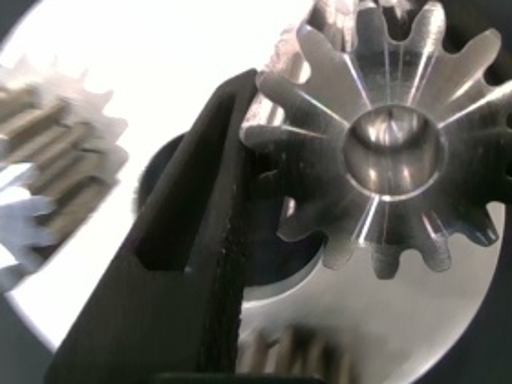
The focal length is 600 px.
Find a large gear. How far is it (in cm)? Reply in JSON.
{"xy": [394, 145], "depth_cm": 9.6}
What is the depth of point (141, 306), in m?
0.072
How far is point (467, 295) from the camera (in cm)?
15.5
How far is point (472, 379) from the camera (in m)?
0.172
